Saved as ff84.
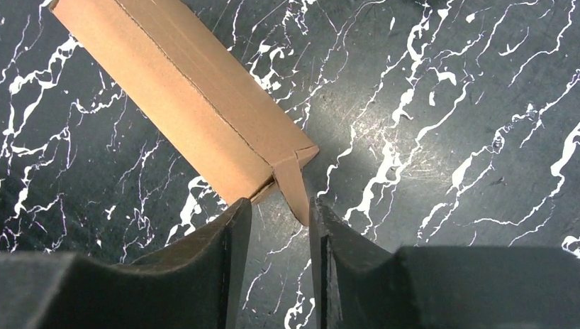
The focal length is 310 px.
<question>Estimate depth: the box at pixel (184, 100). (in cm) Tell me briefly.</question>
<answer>Maybe 18.3 cm.</answer>
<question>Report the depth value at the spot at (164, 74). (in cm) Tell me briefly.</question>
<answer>Approximately 18.5 cm.</answer>
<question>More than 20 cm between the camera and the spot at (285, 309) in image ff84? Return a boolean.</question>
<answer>true</answer>
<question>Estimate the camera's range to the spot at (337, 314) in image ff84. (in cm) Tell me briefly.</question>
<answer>Looks like 5.6 cm.</answer>
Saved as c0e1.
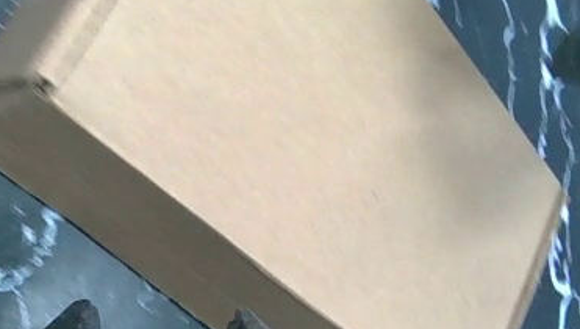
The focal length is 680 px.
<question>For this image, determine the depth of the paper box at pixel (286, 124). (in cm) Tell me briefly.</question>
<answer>I'd say 16.6 cm.</answer>
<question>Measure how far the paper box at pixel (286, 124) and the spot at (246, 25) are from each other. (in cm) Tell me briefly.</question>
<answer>2.5 cm</answer>
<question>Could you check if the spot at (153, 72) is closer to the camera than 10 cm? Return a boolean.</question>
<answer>false</answer>
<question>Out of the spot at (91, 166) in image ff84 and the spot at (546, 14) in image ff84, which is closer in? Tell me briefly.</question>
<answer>It's the spot at (546, 14) in image ff84.</answer>
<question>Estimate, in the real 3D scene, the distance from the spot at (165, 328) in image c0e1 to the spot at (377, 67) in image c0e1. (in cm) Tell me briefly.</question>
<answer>Best guess: 9.8 cm.</answer>
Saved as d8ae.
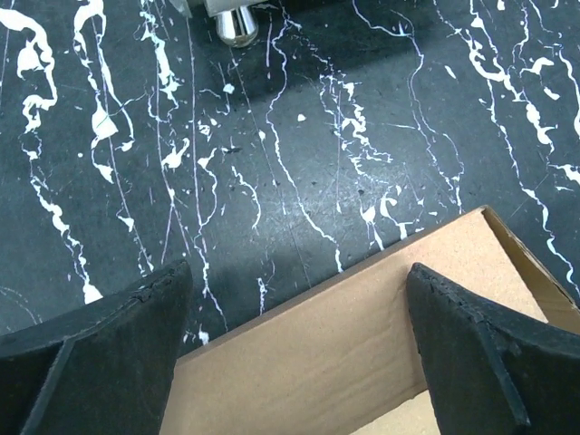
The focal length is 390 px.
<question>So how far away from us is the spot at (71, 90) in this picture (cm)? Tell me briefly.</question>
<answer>Roughly 24.5 cm.</answer>
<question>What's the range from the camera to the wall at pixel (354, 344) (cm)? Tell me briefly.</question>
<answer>14.4 cm from the camera.</answer>
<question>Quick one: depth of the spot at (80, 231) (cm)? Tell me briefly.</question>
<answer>Its depth is about 23.8 cm.</answer>
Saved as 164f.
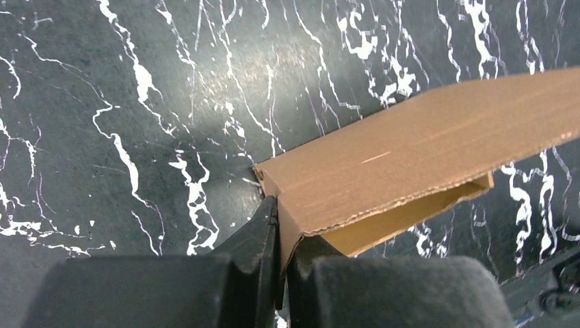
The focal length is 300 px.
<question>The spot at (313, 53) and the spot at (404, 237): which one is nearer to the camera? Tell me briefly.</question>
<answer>Pretty sure it's the spot at (313, 53).</answer>
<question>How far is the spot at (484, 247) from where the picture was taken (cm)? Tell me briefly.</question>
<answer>Estimated at 34.4 cm.</answer>
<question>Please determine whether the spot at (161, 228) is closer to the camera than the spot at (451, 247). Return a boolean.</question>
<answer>true</answer>
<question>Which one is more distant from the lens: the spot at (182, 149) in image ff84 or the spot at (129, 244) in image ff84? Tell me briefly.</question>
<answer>The spot at (129, 244) in image ff84.</answer>
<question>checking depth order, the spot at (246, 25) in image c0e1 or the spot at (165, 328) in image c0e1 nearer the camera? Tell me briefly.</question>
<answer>The spot at (246, 25) in image c0e1 is closer.</answer>
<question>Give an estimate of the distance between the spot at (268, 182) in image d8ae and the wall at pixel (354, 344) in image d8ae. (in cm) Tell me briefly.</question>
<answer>I'd say 12.5 cm.</answer>
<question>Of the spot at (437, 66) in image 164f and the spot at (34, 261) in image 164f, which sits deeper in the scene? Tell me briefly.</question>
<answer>Looks like the spot at (437, 66) in image 164f.</answer>
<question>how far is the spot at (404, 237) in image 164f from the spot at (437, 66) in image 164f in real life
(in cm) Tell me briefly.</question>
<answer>Straight line: 17.8 cm.</answer>
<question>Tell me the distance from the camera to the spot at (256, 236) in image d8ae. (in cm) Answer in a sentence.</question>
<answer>The camera is 24.0 cm from the spot at (256, 236) in image d8ae.</answer>
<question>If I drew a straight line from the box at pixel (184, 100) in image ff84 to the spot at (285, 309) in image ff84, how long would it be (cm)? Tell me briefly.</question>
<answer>It comes to 20.4 cm.</answer>
